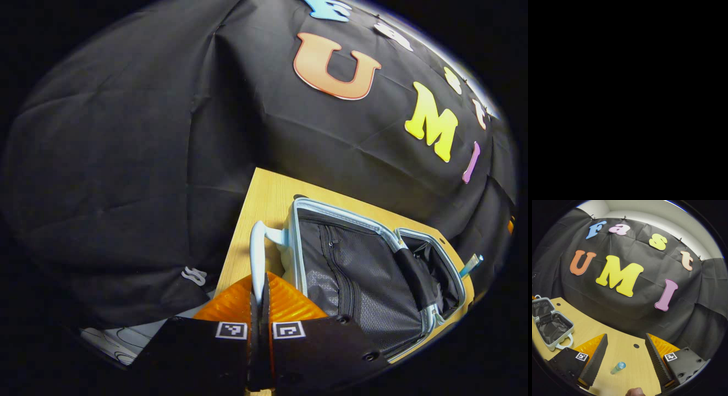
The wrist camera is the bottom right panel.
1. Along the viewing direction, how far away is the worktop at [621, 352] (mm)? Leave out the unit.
458
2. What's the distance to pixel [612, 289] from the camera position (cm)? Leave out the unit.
70.5
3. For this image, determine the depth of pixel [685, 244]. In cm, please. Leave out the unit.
65.0
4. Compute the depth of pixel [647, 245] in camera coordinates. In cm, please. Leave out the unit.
65.6
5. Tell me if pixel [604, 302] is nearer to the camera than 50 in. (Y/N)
Y
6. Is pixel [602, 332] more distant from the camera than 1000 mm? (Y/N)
N
